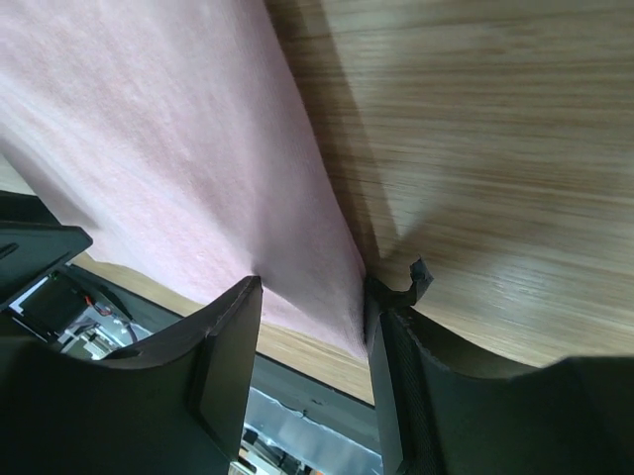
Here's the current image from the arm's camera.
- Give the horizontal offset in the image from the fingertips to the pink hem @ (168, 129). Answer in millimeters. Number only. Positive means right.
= -43
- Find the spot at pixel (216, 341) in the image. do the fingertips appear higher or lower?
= Higher
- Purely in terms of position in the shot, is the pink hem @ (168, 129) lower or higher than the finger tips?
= Higher
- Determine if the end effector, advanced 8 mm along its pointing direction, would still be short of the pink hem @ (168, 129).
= Yes
